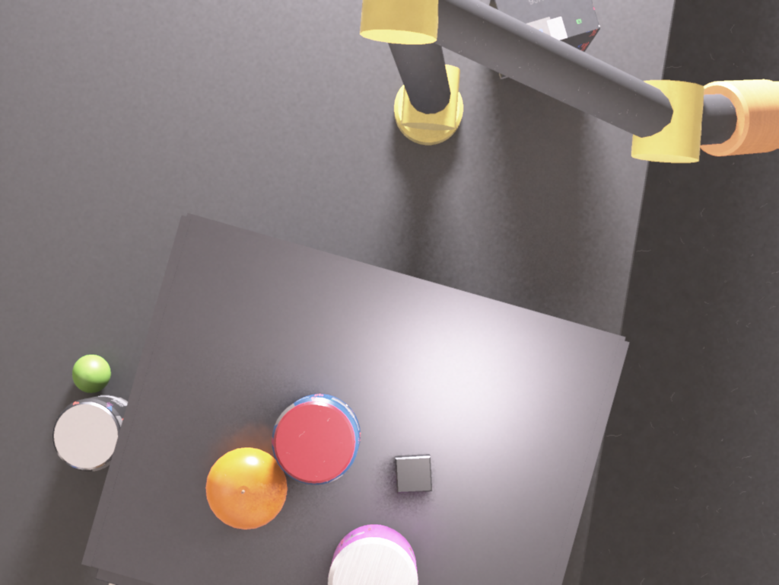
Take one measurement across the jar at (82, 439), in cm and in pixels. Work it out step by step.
Actual size: about 7.8 cm
Opposite edges: (75, 468), (95, 397)
Size in the image = sqrt((95 - 75)^2 + (468 - 397)^2) = 74 px
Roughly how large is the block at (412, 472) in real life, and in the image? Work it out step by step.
Actual size: about 3.2 cm
Opposite edges: (412, 454), (414, 491)
Size in the image = sqrt((414 - 412)^2 + (491 - 454)^2) = 37 px
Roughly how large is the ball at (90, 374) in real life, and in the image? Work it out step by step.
Actual size: about 4.2 cm
Opposite edges: (72, 374), (110, 374)
Size in the image = 110 - 72 = 38 px
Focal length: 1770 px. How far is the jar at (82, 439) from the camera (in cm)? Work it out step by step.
Depth = focal length * actual size / size in the image = 1770 * 7.8 / 74 = 186.6 cm
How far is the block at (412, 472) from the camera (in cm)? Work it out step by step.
Depth = focal length * actual size / size in the image = 1770 * 3.2 / 37 = 153.1 cm
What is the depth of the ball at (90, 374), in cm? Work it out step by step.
Depth = focal length * actual size / size in the image = 1770 * 4.2 / 38 = 195.6 cm
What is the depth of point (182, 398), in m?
1.57
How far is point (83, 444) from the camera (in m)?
1.86
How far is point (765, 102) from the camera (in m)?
1.59
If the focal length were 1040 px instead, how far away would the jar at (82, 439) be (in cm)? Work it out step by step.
Depth = focal length * actual size / size in the image = 1040 * 7.8 / 74 = 109.6 cm
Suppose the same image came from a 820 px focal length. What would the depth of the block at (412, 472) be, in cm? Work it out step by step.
Depth = focal length * actual size / size in the image = 820 * 3.2 / 37 = 70.9 cm
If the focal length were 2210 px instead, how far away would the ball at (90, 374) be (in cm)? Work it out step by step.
Depth = focal length * actual size / size in the image = 2210 * 4.2 / 38 = 244.3 cm
